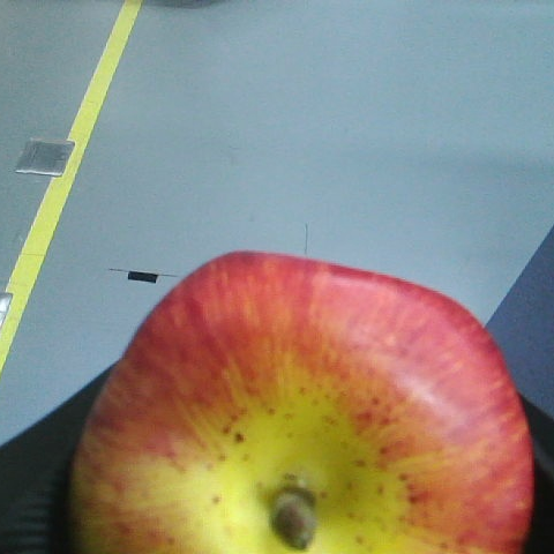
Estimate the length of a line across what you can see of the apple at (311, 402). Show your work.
Actual size ≈ 6.8 cm
Edges: (96, 402), (519, 402)
Size in pixels = 519 − 96 = 423 px
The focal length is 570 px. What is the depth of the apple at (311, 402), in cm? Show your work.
Distance = focal length × actual size / size in pixels = 570 × 6.8 / 423 = 9.2 cm
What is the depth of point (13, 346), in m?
1.151
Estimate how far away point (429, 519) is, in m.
0.083
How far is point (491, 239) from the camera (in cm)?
131.7
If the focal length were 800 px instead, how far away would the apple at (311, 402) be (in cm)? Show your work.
Distance = focal length × actual size / size in pixels = 800 × 6.8 / 423 = 12.9 cm
